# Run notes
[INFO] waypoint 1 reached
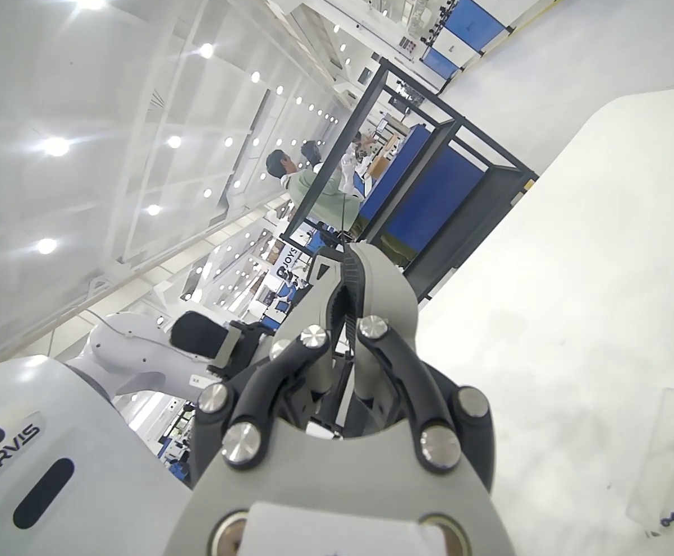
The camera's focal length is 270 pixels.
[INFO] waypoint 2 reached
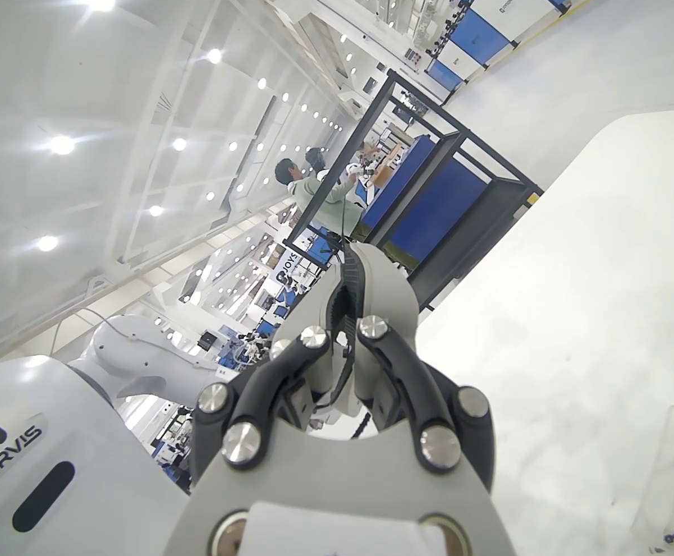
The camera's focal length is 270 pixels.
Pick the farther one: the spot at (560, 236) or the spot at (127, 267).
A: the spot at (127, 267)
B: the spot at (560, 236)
A: the spot at (127, 267)
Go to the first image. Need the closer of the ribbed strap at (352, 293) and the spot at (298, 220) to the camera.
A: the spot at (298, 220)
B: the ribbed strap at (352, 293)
B: the ribbed strap at (352, 293)
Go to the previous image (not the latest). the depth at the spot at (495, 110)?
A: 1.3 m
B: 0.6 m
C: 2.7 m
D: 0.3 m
C: 2.7 m
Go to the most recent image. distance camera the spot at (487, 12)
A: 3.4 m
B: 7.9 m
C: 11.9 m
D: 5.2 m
A: 3.4 m
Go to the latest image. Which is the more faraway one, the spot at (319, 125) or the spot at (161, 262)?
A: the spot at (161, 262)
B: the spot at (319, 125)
B: the spot at (319, 125)
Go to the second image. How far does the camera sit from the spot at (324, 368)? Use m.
0.1 m
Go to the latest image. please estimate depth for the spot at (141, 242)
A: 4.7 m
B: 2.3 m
A: 4.7 m
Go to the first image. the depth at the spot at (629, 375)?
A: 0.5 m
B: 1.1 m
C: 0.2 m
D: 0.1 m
C: 0.2 m
